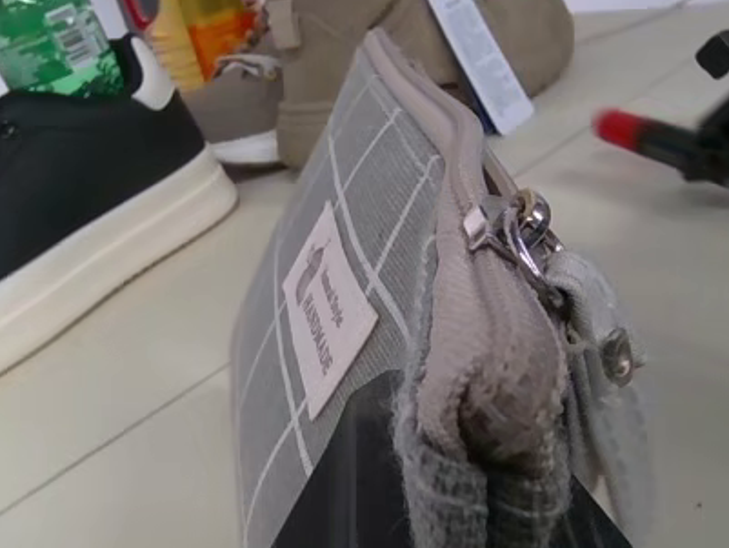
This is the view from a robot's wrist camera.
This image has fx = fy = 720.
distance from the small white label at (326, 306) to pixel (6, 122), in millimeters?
276 millimeters
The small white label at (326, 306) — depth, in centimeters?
14.3 centimeters
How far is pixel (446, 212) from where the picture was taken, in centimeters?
9.3 centimeters
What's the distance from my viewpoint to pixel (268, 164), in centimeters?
47.7 centimeters
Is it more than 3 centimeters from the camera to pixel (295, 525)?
Yes
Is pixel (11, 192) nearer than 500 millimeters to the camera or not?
Yes
